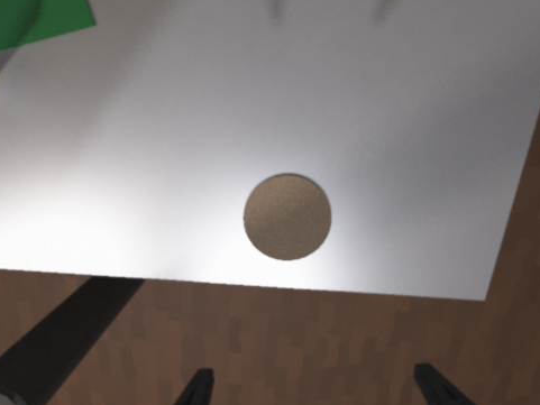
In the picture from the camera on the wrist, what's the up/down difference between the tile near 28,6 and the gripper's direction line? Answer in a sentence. That's 0.169 m up, gripper frame.
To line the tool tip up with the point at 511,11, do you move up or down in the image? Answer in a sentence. The answer is up.
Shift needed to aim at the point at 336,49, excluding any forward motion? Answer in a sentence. 0.044 m right and 0.134 m up should do it.
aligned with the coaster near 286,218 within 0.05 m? yep
